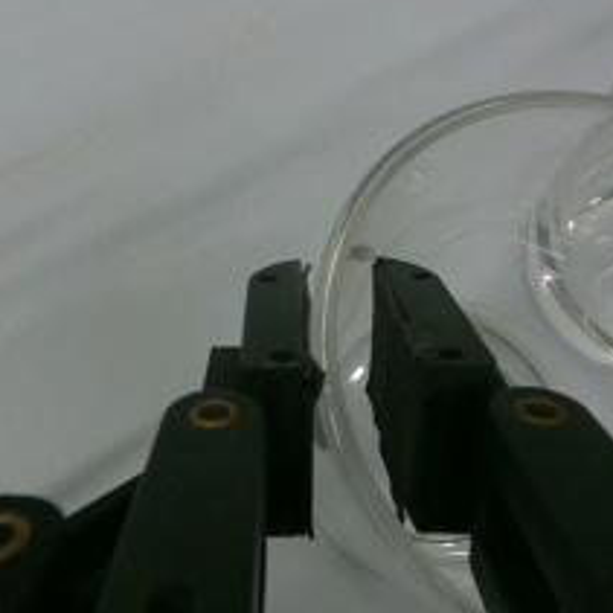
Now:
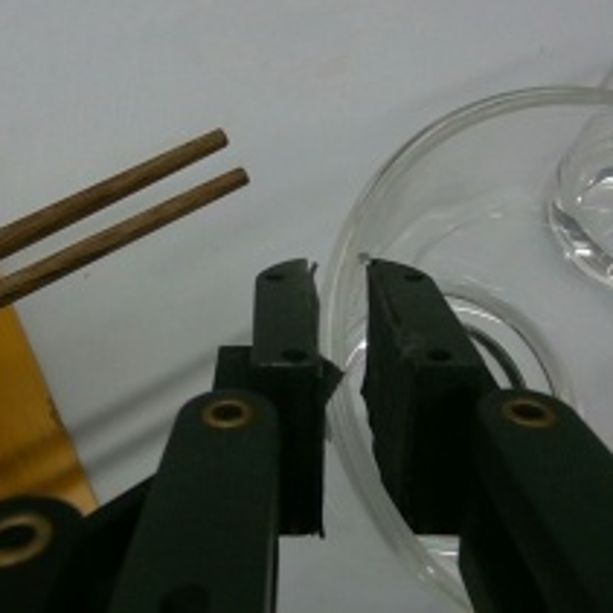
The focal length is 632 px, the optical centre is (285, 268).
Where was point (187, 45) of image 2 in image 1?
[49, 11]
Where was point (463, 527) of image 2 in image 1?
on the gripper
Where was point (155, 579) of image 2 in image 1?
on the gripper
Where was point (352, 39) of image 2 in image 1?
out of view
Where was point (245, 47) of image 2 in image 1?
[130, 11]
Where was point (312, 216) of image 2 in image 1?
[209, 267]
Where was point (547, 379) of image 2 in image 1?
hidden
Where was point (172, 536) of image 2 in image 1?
on the gripper
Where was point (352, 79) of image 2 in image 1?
[276, 53]
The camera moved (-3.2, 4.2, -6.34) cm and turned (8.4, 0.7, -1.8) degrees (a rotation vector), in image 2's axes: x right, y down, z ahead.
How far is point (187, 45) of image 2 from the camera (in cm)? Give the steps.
Match in image 1: (49, 11)
Lens distortion: small
With the camera's turn undone = (49, 11) rotated by (-8.4, -0.7, 1.8) degrees = (58, 106)
Shift in x = 58 - 187 = -129 px
Pixels from centre = 58 - 285 = -227 px
Depth = (focal length * move right - pixels from centre * move ahead) / shift = (632 * (-3.2) - (-227) * (-6.34)) / (-129) = (-2022.4 - 1439.18) / (-129) = -3461.58 / (-129) = 26.8 cm
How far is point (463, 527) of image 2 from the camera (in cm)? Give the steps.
Match in image 1: it moves with the camera, so can't triangulate
Depth by eye: about 7.8 cm
